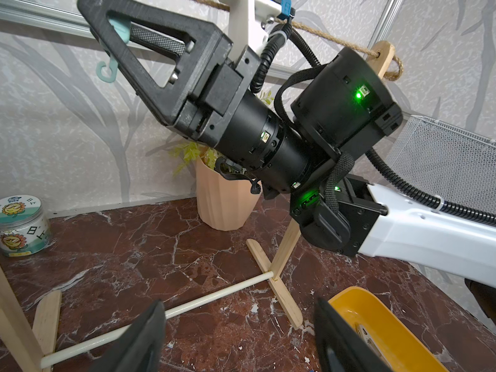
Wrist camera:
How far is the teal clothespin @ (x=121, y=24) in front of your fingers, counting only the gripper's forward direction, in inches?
4.2 inches
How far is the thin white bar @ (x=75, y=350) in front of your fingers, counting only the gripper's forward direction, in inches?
4.5 inches
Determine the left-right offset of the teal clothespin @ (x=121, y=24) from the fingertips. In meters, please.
left 0.077 meters
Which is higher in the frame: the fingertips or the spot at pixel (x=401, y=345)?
the fingertips
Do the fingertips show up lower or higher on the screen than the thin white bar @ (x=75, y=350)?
higher
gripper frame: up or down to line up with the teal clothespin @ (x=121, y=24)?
up
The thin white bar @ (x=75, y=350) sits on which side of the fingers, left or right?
left
